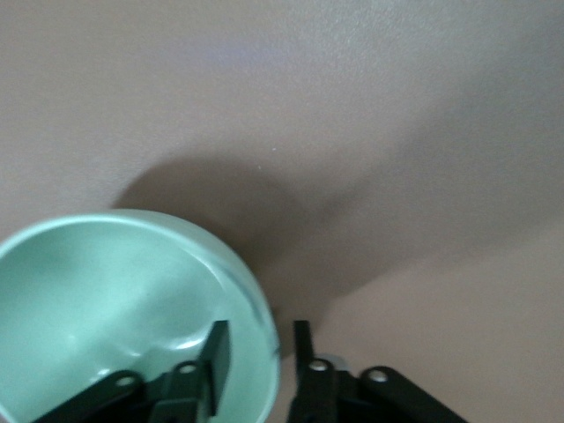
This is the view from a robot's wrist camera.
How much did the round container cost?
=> The photo can't show how much it cost.
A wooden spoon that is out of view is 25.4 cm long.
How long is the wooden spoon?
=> The wooden spoon is 25.4 cm long.
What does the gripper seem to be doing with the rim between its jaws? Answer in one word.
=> Grasping
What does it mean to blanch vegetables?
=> Boil briefly, then cool in ice water
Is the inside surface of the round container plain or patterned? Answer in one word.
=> Plain
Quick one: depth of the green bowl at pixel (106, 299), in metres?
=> 0.19
